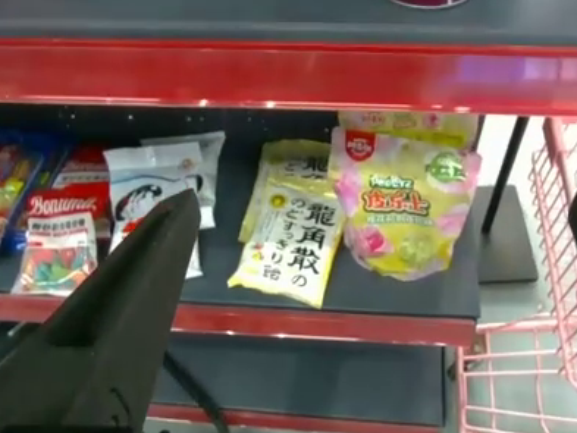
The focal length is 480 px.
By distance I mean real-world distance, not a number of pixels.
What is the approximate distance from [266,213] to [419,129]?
0.246 m

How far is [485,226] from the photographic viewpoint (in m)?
1.199

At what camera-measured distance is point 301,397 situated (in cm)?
95.9

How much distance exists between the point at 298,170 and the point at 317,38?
458mm

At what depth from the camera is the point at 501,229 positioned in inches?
46.97

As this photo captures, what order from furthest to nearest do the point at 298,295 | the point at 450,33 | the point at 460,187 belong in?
the point at 298,295 > the point at 460,187 > the point at 450,33

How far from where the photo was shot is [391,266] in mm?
620

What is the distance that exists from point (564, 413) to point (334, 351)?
0.495 metres

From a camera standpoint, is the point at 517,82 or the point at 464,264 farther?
the point at 464,264

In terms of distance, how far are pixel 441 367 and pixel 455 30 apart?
812 mm

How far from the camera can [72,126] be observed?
2.777 ft

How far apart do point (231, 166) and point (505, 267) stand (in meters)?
0.745

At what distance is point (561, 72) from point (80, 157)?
758 mm

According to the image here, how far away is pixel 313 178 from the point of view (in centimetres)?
72.7

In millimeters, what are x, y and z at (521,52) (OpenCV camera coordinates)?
(133, -94, 263)

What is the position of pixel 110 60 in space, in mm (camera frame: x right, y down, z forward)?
(-108, -96, 314)

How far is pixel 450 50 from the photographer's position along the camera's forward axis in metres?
0.271

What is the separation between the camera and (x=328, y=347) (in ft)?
3.281

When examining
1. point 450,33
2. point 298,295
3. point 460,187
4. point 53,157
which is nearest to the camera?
point 450,33

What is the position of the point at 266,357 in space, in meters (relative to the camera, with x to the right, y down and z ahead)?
(-0.043, 0.293, 1.010)

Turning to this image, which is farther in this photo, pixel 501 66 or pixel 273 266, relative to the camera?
pixel 273 266

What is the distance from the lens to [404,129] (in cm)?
55.1

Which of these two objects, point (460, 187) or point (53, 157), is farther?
point (53, 157)
